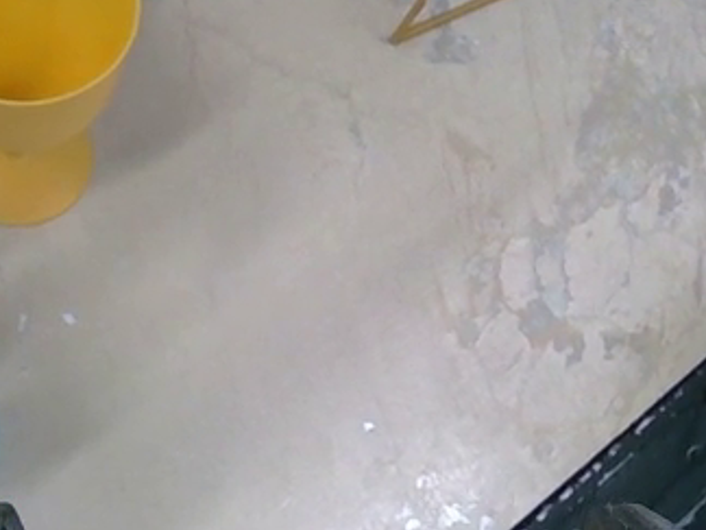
1. How long would a straight line from the surface at [364, 284] to the surface at [364, 275] be, in meters? Reply in plain English.
Around 0.005 meters.
2. Depth reading at the surface at [364, 275], in meters? Reply in plain English.
Approximately 0.522 meters.
3. The surface at [112, 498] — depth, in meters? Reply in plain English.
It's 0.454 meters away.
4. Figure out whether the surface at [110, 16] or the surface at [1, 439] is nearer the camera. Reply in plain English.
Pretty sure it's the surface at [110, 16].
5. The surface at [66, 478] or the surface at [556, 382], farther from camera? Reply in plain English.
The surface at [556, 382], by depth.
6. From the camera, how far is the surface at [364, 284], in meters? Reply in plain English.
It's 0.521 meters away.
7. Distance between the surface at [112, 498] and the surface at [556, 382] please
Measure in meters. Reply in plain English.
The distance is about 0.261 meters.
8. How far would I have to move to get from the surface at [1, 439] to the surface at [110, 16] in a straight line, in meters? Reply in plain English.
Straight line: 0.211 meters.
